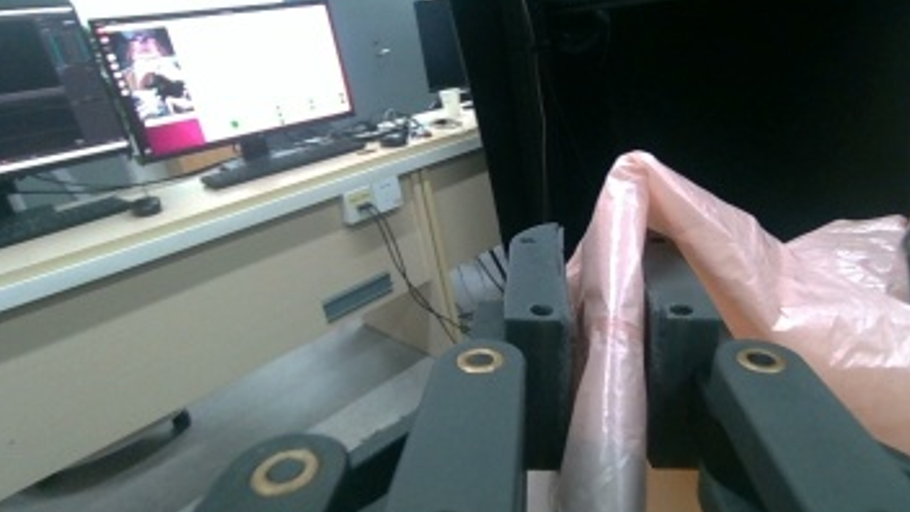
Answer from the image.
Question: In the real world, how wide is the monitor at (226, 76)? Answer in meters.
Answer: 0.36m

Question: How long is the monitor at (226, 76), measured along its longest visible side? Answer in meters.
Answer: 0.60m

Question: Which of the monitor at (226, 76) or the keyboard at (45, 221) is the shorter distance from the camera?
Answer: The keyboard

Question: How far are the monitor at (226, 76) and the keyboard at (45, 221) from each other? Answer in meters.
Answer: 0.55m

